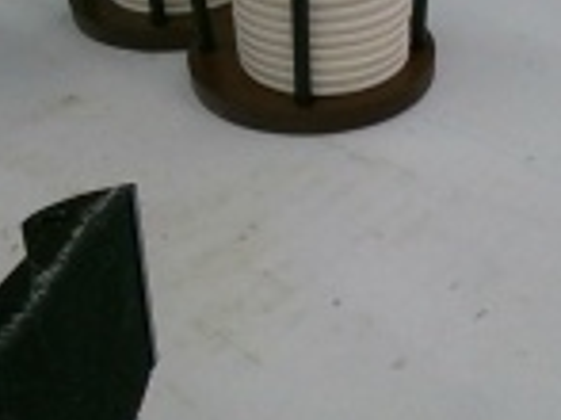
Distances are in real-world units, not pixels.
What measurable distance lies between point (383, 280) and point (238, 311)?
47 millimetres

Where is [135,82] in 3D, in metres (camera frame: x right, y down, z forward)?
(-0.062, -0.055, 0.379)

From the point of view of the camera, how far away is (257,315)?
0.840 feet

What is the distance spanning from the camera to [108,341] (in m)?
0.099

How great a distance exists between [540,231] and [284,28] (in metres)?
0.123

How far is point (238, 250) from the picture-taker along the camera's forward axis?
11.08 inches

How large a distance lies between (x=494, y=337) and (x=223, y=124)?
0.155 meters

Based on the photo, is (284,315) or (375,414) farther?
(284,315)

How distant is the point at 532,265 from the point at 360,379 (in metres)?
0.074

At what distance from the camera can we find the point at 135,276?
111mm

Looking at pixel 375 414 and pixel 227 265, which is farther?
pixel 227 265

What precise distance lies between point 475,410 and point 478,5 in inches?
10.30

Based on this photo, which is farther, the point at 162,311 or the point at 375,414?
the point at 162,311

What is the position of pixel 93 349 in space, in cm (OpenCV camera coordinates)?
(-2.1, 1.6, 9.5)

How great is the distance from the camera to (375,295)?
10.19 inches

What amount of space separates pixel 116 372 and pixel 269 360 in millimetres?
143

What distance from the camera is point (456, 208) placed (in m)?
0.291

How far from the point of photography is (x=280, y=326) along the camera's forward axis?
251 millimetres

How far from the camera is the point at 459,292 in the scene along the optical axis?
25.7cm

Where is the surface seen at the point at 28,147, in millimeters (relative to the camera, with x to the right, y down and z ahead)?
(-98, -24, 343)

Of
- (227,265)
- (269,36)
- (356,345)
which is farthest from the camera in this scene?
(269,36)

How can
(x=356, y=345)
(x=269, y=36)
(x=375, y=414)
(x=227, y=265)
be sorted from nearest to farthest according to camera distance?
(x=375, y=414) → (x=356, y=345) → (x=227, y=265) → (x=269, y=36)

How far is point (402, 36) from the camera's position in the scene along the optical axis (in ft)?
1.126
